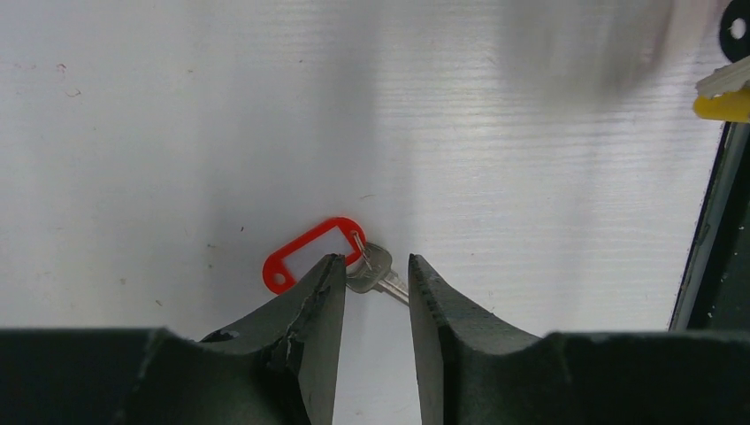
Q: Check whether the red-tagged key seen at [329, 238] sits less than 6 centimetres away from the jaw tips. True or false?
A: true
